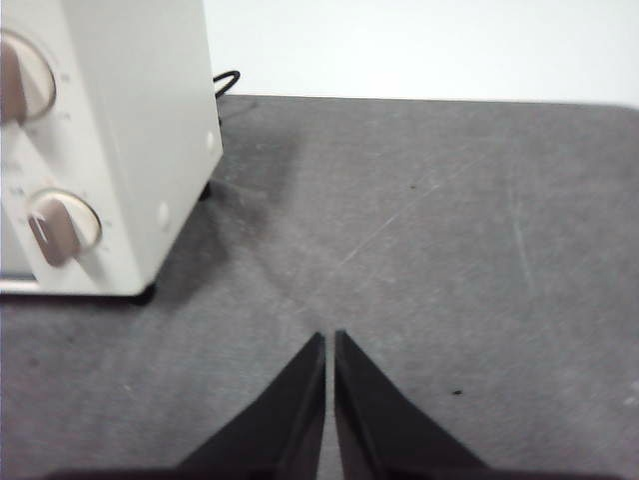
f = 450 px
How far does the spot at pixel (26,341) lie from the point of view of this shot? (in inches) Round it.
Answer:
around 11 inches
Which is farther out, the spot at pixel (397,237) or the spot at pixel (377,168)?
Answer:
the spot at pixel (377,168)
Tell me the distance from the viewpoint to the spot at pixel (600,124). (in inches) Round it.
Answer:
around 24 inches
How far does the camera sit from the spot at pixel (485,250)? (in inches) Round it.
Answer:
around 14 inches
Where along the depth axis is the spot at pixel (268,102), counting from the camera? (in inches) Round it.
Answer:
around 26 inches
Determine whether the spot at pixel (470,222) is located at a distance greater than 6 inches from the camera. Write 1 for yes and 0 for no.
Answer:
1
I need the actual distance from the spot at pixel (268,102) to the spot at pixel (377,168), not the on-screen one. (in inches) Round it.
Answer:
around 10 inches
